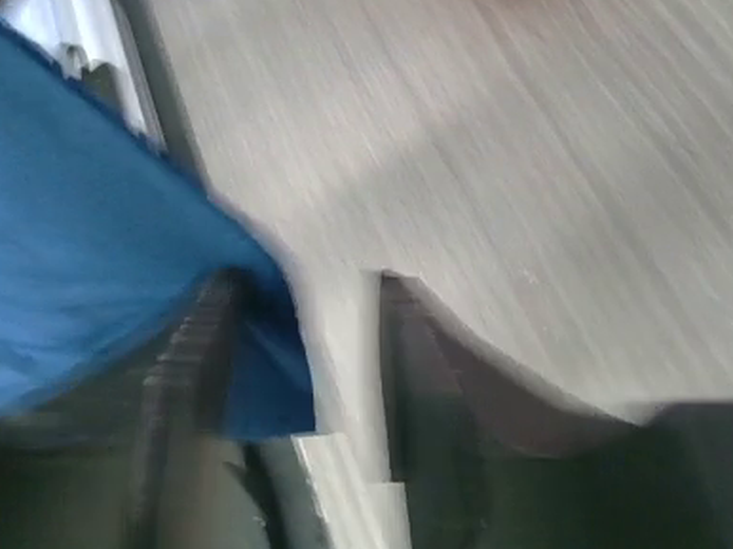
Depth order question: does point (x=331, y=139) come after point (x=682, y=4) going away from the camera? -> yes
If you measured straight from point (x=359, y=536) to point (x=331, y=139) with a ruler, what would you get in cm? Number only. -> 24.6
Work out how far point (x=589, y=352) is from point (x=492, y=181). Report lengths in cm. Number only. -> 11.1
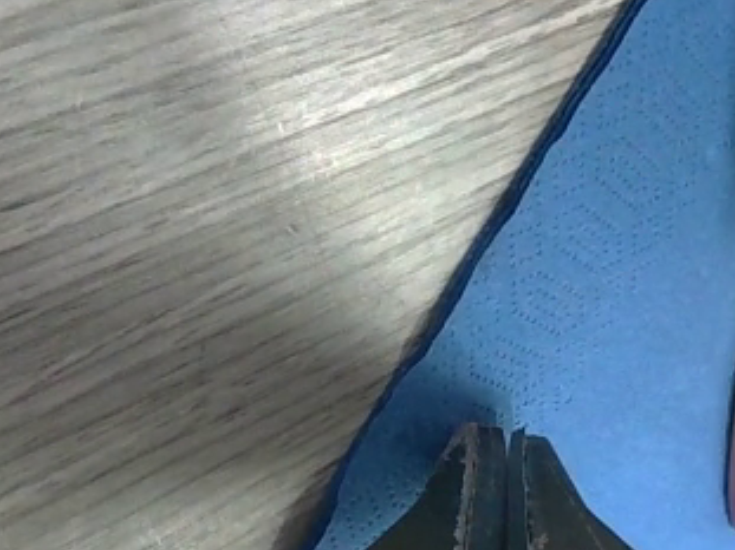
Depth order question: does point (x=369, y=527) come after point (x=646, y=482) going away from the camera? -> no
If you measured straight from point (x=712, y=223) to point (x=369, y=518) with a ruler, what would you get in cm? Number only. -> 7.6
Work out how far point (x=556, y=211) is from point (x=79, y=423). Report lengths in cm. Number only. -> 7.0
